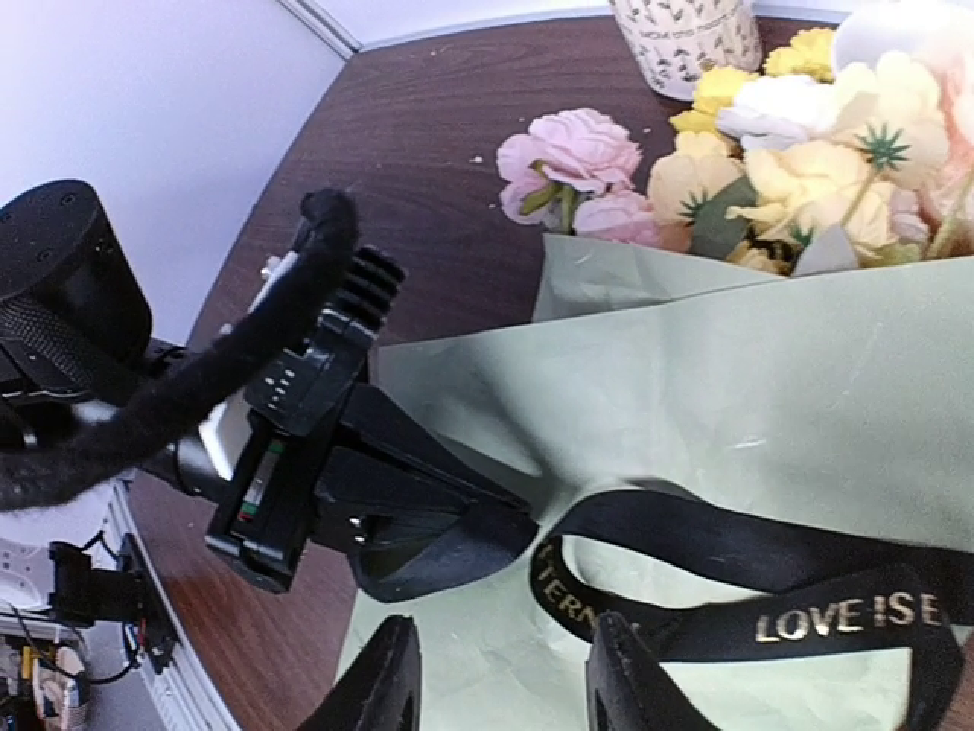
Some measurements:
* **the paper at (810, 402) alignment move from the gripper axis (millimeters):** 100 right; 17 up
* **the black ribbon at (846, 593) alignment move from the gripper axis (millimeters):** 106 right; 26 down
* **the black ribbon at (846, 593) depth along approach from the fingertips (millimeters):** 21
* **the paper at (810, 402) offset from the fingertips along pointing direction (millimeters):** 66
